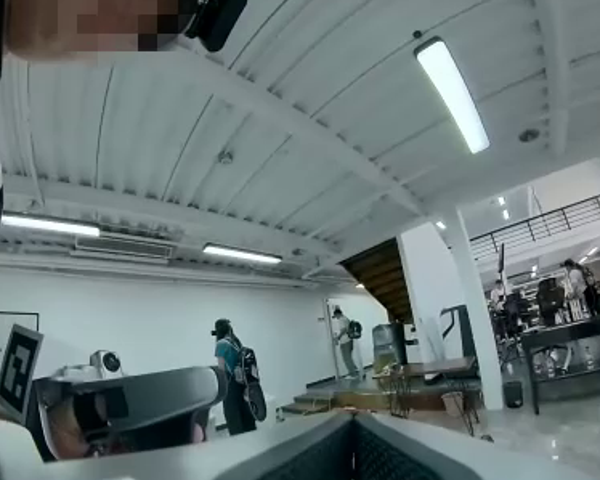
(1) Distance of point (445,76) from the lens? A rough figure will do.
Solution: 50 inches
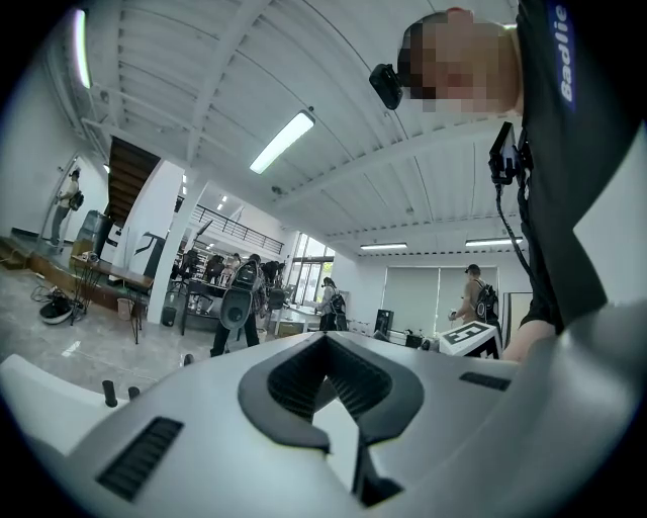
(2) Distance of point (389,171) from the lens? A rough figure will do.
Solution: 73 inches
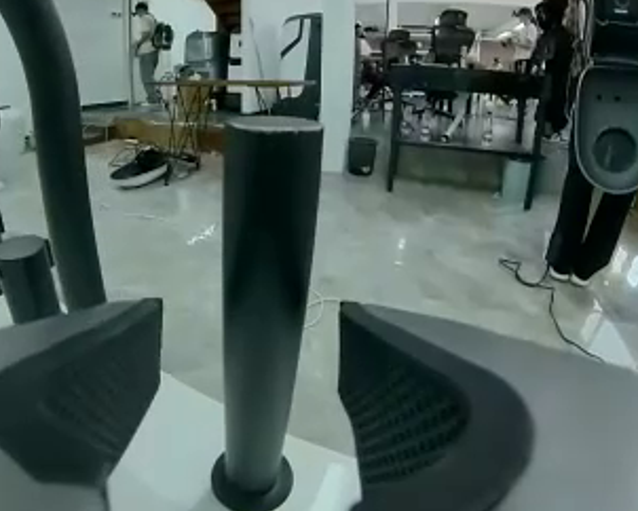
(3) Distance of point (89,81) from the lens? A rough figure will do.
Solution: 135 inches
